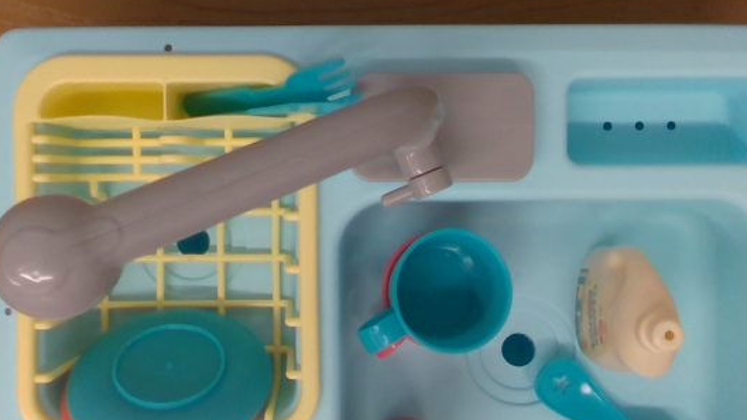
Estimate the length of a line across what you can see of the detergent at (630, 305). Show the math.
True size ≈ 6.3 cm
Edge pixels: (630, 246), (630, 372)
Size in pixels = 372 - 246 = 126 px
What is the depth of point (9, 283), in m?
0.214
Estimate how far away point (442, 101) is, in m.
0.388
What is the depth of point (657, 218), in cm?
46.8
